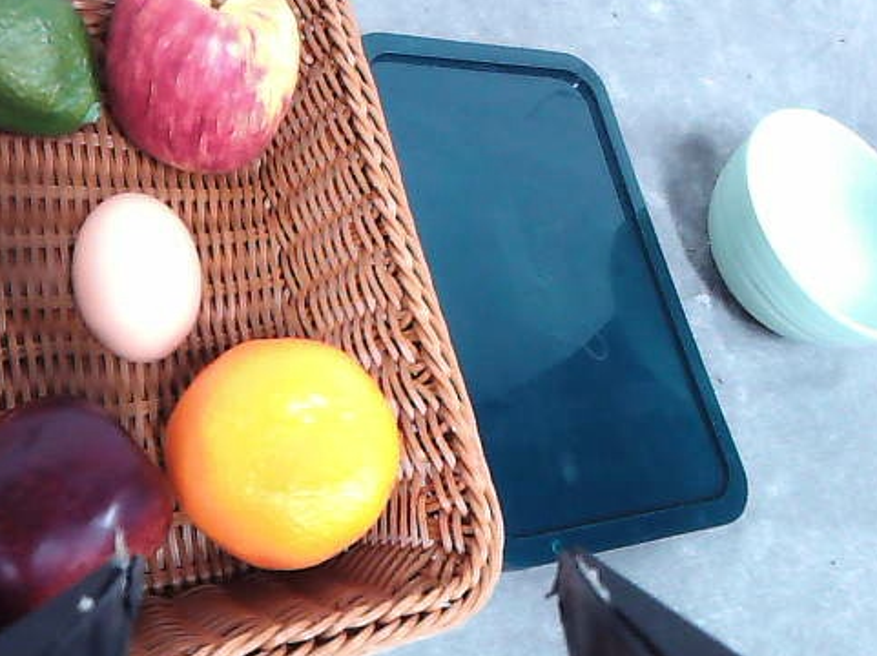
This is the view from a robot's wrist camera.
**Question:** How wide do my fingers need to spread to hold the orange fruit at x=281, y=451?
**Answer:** 2.9 inches

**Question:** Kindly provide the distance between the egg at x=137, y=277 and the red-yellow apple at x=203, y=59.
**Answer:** 3.1 inches

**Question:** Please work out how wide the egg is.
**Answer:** 1.7 inches

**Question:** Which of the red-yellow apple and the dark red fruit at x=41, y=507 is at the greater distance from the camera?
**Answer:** the red-yellow apple

